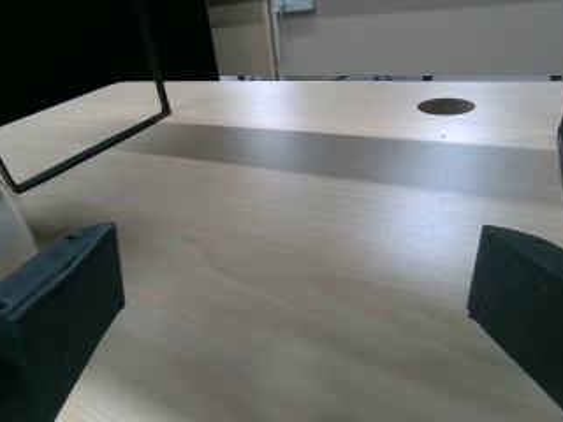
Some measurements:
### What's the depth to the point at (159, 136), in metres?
0.524 metres

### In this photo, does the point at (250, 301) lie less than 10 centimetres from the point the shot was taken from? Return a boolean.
false

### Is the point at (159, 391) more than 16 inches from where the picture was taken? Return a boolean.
false

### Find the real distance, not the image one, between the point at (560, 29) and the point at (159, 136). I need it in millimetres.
966 millimetres

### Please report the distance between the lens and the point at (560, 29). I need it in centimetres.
92.7 centimetres

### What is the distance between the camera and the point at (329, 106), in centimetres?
55.0 centimetres

